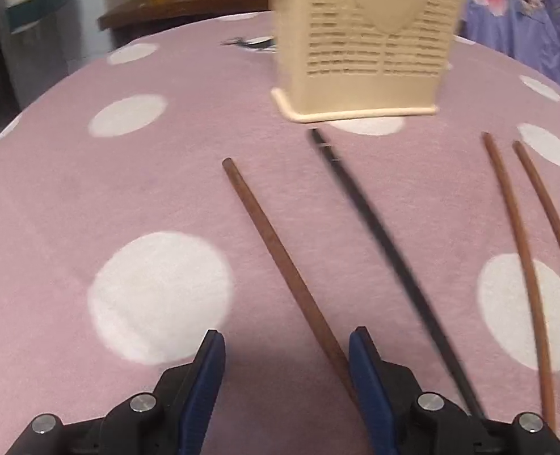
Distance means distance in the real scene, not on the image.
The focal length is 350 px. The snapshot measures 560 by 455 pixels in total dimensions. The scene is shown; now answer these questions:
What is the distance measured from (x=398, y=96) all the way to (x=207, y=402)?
0.809 feet

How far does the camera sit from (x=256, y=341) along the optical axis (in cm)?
13.3

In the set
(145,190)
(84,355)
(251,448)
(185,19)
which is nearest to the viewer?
(251,448)

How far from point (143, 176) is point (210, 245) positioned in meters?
0.078

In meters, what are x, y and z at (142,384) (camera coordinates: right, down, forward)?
(-0.055, 0.061, 0.119)

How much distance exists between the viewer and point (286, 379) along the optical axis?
0.122 meters

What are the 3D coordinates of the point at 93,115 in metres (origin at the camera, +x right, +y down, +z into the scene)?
(-0.169, -0.104, 0.273)

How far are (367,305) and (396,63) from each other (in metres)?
0.180

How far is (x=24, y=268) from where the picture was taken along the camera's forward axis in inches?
6.20

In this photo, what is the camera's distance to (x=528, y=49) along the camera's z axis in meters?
0.620

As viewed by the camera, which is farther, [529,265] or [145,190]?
[145,190]

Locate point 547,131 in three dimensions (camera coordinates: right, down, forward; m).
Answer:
(0.272, -0.104, 0.269)

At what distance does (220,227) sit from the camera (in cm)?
17.5

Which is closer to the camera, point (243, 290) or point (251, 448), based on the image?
point (251, 448)

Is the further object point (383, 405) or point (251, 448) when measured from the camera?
point (251, 448)

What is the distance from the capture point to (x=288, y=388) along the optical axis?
0.120 meters

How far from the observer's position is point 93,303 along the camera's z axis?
0.473ft

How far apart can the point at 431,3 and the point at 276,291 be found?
21.9 cm

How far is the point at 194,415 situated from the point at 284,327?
0.065 m

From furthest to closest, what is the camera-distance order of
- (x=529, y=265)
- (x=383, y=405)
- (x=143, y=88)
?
1. (x=143, y=88)
2. (x=529, y=265)
3. (x=383, y=405)

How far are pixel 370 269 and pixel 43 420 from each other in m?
0.142

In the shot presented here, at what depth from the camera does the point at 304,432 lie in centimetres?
10.8

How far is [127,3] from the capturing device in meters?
0.748
